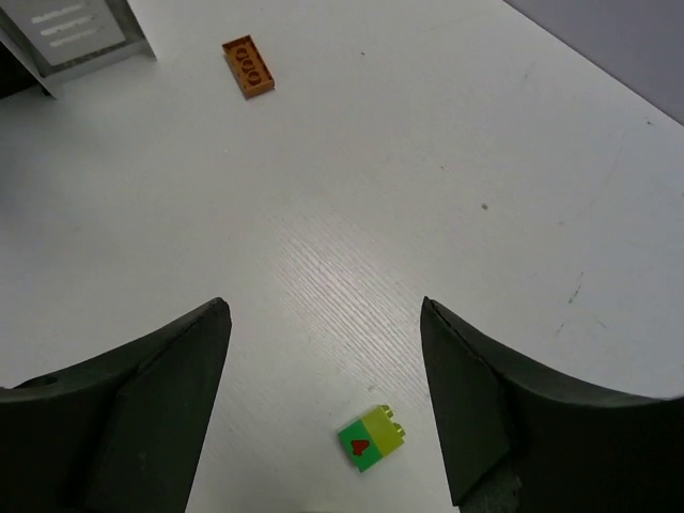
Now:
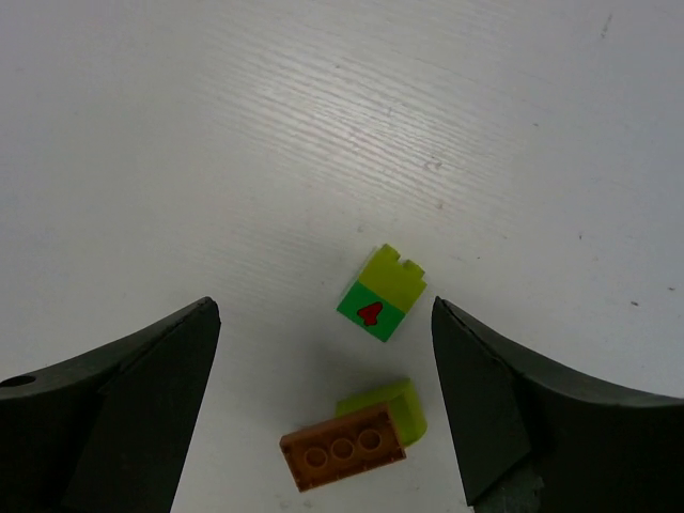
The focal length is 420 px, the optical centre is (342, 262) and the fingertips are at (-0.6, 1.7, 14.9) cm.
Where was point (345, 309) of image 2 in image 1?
[343, 436]
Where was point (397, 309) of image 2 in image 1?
[378, 451]
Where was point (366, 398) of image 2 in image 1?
out of view
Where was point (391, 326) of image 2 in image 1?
[370, 462]
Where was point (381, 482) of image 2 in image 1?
out of view
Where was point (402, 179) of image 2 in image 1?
[407, 364]
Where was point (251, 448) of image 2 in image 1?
out of view
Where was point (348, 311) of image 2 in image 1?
[345, 438]
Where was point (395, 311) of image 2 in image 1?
[377, 452]
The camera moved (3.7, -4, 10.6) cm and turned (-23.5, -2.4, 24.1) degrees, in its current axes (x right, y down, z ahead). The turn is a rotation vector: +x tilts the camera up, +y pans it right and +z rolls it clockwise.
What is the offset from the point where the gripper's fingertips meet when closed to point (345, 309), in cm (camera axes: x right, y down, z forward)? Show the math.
Same point in image 1: (343, 436)
Lens distortion: small
Without the rotation = (343, 436) rotated by (23.5, 2.4, -24.1) degrees = (391, 242)
Disparity in y = 242 - 309 = -67 px
Pixels from centre = 242 - 262 = -20 px
Depth = (focal length * move down - pixels from centre * move ahead) / disparity = (420 * (-4) - (-20) * 10.6) / (-67) = (-1680 - (-212)) / (-67) = -1468 / (-67) = 21.9 cm
Right of the camera = (x - centre x) * depth / focal length = (345 - 342) * 21.9 / 420 = 0.2 cm
Down from the camera = (y - centre y) * depth / focal length = (309 - 262) * 21.9 / 420 = 2.5 cm
From the fingertips = (right, down, depth) - fingertips = (0.2, 2.5, 21.9) - (-0.6, 1.7, 14.9) = (0.8, 0.8, 7.0) cm
Between the fingers? no
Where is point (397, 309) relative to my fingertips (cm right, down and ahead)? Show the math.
Same point in image 1: (378, 451)
Lens distortion: small
Without the rotation = (378, 451) rotated by (23.5, 2.4, -24.1) degrees = (426, 241)
Disparity in y = 241 - 309 = -68 px
Pixels from centre = 241 - 262 = -21 px
Depth = (focal length * move down - pixels from centre * move ahead) / disparity = (420 * (-4) - (-21) * 10.6) / (-68) = (-1680 - (-222.6)) / (-68) = -1457.4 / (-68) = 21.4 cm
Right of the camera = (x - centre x) * depth / focal length = (397 - 342) * 21.4 / 420 = 2.8 cm
Down from the camera = (y - centre y) * depth / focal length = (309 - 262) * 21.4 / 420 = 2.4 cm
From the fingertips = (right, down, depth) - fingertips = (2.8, 2.4, 21.4) - (-0.6, 1.7, 14.9) = (3.4, 0.7, 6.5) cm
Between the fingers? no
